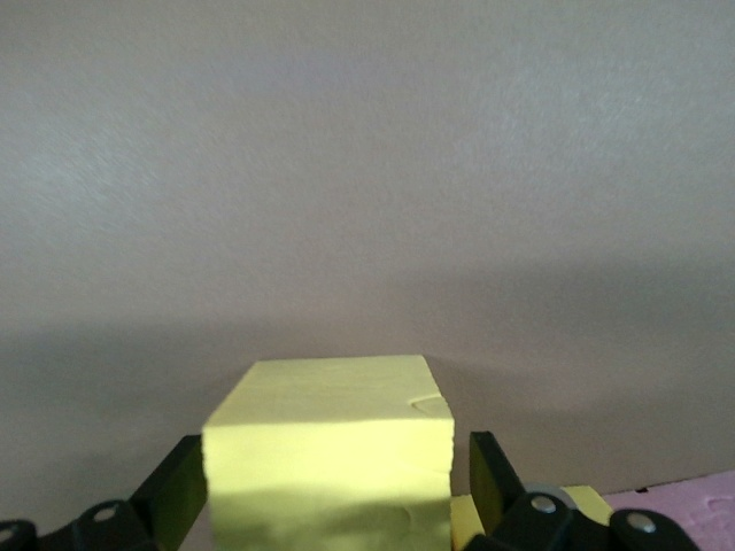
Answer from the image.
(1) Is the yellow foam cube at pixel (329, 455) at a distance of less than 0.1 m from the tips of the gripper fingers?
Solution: yes
